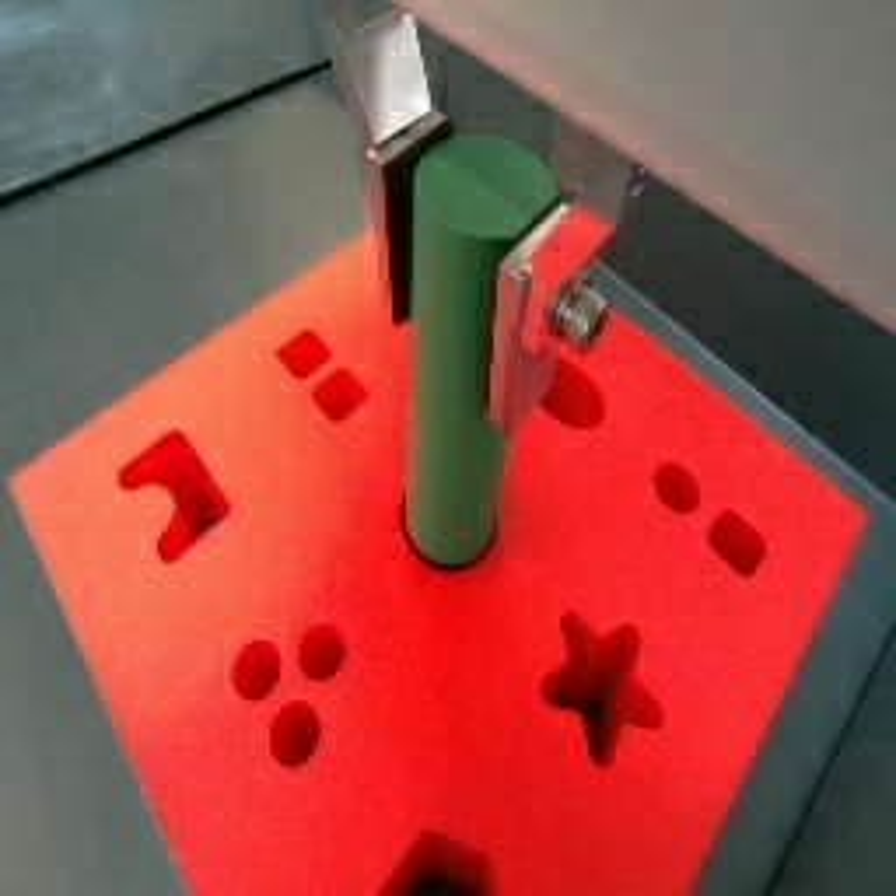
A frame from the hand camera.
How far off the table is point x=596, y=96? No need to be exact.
182 millimeters.
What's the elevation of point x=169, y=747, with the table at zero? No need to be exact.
50 millimeters.
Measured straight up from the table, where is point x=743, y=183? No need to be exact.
181 millimeters.
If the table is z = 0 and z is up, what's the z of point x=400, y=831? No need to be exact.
49 millimeters.
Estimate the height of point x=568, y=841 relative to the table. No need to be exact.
49 millimeters.
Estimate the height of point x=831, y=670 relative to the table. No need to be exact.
0 millimeters.
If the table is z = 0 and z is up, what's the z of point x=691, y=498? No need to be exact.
44 millimeters.
